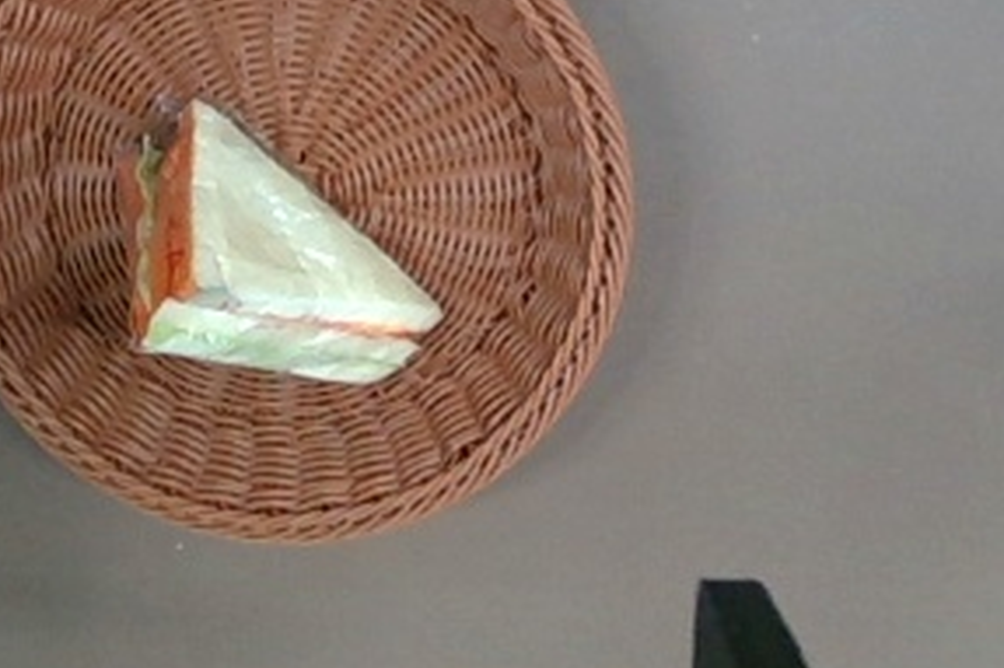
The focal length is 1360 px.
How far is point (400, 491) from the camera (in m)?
0.583
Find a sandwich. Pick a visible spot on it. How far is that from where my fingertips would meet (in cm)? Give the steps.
Where the fingertips would meet: pixel (307, 599), depth ~ 16.3 cm
Sandwich: pixel (264, 250), depth ~ 52.2 cm
Ahead = object depth - fingertip depth = 52.2 - 16.3 = 35.9 cm
Right of the fingertips ~ -4.3 cm
Down from the fingertips ~ -2.0 cm
Straight-line distance = sqrt(ahead**2 + right**2 + down**2) = sqrt(35.9**2 + (-4.3)**2 + (-2.0)**2) = 36.2 cm
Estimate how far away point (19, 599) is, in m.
0.659
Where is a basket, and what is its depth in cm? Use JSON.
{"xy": [435, 22], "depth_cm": 57.7}
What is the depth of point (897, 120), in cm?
59.4
